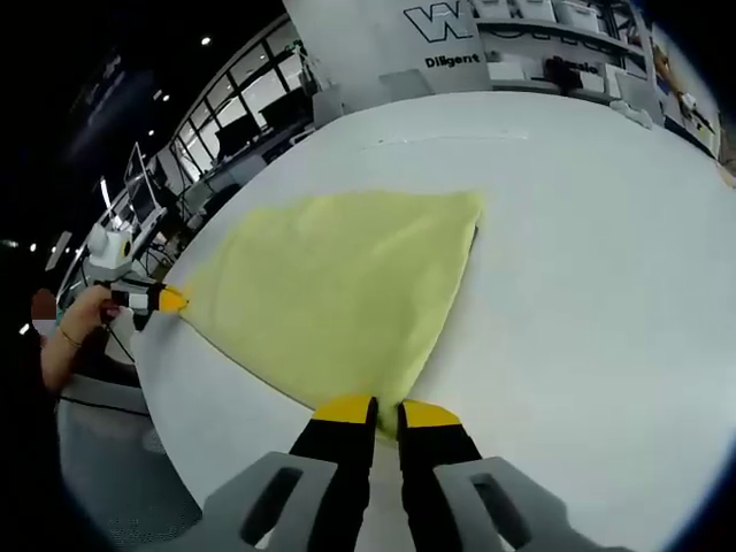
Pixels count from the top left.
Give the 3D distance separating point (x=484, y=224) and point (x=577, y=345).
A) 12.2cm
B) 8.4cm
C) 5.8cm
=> A) 12.2cm
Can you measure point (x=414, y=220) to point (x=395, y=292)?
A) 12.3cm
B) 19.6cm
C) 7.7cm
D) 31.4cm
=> C) 7.7cm
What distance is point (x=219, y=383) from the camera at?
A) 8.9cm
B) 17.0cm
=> B) 17.0cm
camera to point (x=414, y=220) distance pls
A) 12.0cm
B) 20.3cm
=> B) 20.3cm
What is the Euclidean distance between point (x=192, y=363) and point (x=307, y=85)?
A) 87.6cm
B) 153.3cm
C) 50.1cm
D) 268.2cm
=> D) 268.2cm
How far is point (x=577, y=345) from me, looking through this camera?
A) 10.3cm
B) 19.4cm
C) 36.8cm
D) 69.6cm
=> A) 10.3cm
